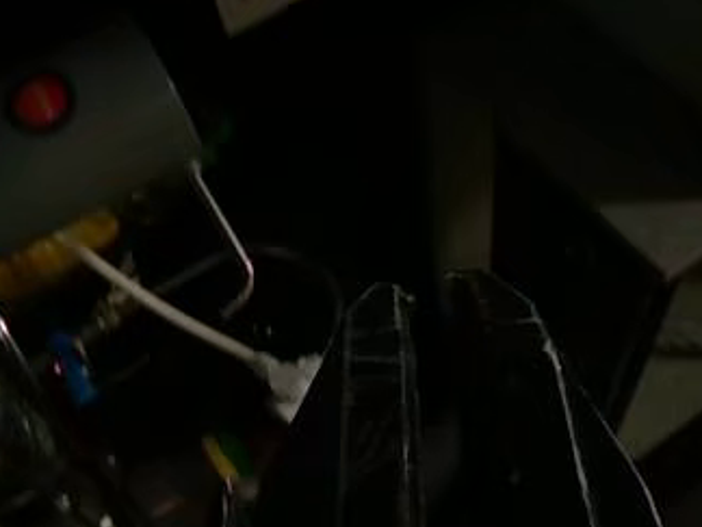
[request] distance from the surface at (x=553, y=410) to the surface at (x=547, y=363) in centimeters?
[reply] 0.6 cm
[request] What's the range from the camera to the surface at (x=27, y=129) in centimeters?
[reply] 57.3 cm
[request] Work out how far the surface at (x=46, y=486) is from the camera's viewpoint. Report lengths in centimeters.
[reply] 45.8 cm
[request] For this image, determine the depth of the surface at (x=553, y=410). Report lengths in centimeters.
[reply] 7.8 cm
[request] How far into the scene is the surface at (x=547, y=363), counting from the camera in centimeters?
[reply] 8.2 cm
